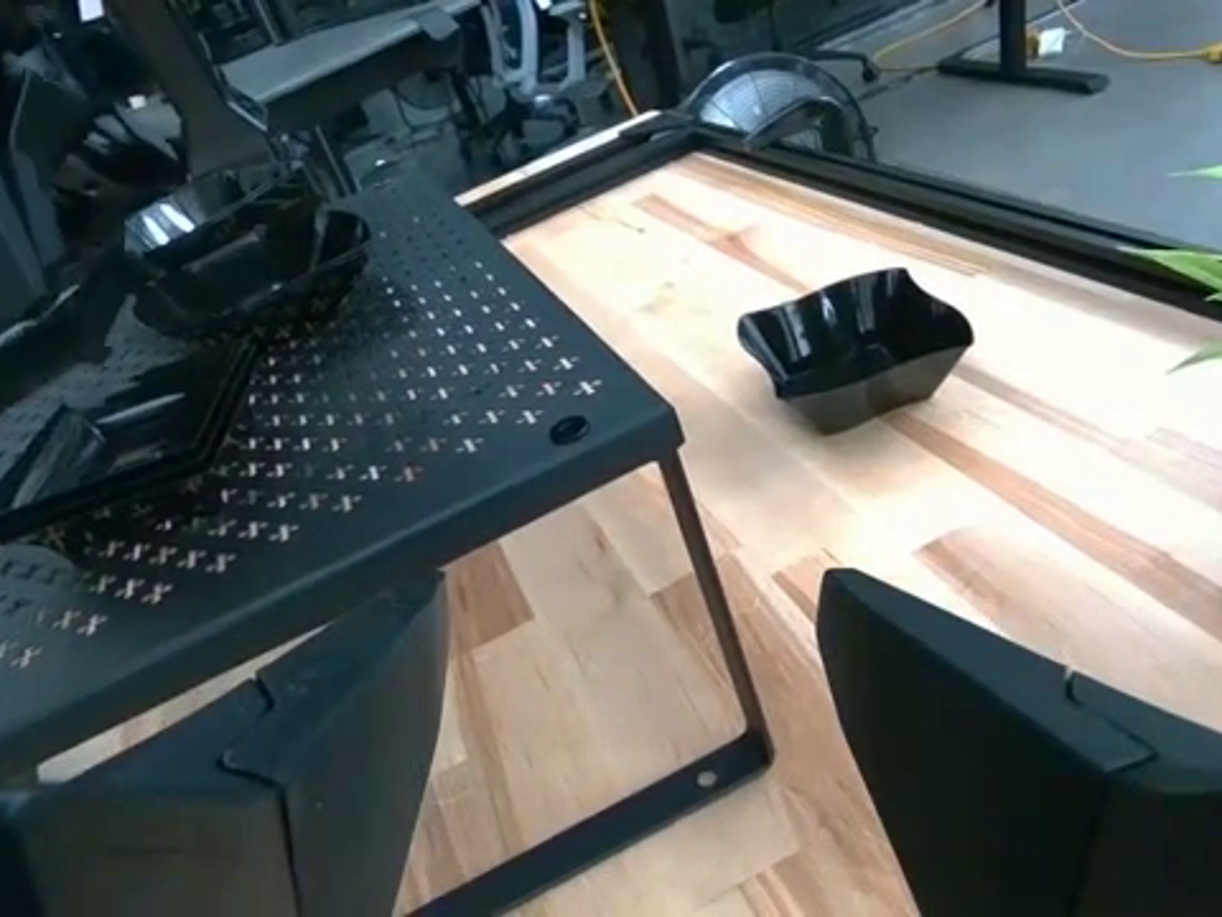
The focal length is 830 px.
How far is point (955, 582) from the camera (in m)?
0.29
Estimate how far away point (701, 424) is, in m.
0.41
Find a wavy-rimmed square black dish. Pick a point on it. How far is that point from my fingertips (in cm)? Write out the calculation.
Where the fingertips would meet: at (645, 599), depth: about 10.9 cm
Wavy-rimmed square black dish: at (854, 347), depth: about 39.5 cm
Forward = object depth - fingertip depth = 39.5 - 10.9 = 28.6 cm
Right of the fingertips: about 12.8 cm
Down from the fingertips: about -7.2 cm
Straight-line distance = sqrt(forward^2 + right^2 + down^2) = sqrt(28.6^2 + 12.8^2 + (-7.2)^2) = 32.2 cm
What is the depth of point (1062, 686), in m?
0.07
